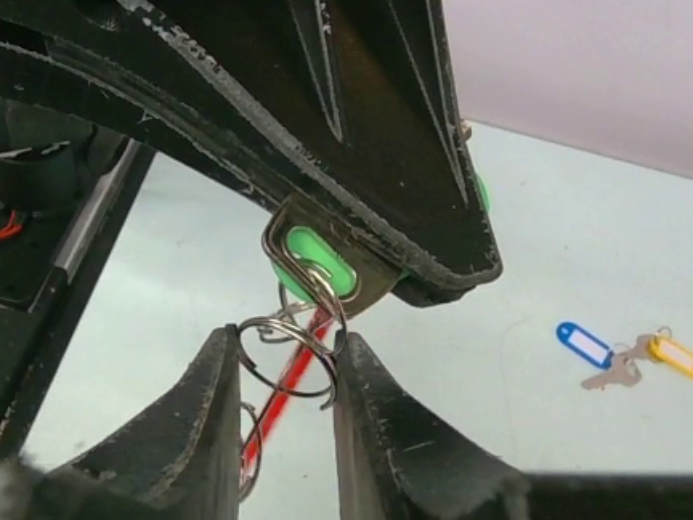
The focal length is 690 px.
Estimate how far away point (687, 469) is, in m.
0.480
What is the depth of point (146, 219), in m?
0.538
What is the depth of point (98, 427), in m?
0.426
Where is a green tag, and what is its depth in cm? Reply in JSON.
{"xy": [315, 260], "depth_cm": 12.3}
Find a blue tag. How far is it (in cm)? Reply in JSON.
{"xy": [584, 342], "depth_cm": 53.2}
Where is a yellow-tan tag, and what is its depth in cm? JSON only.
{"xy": [676, 355], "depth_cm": 53.8}
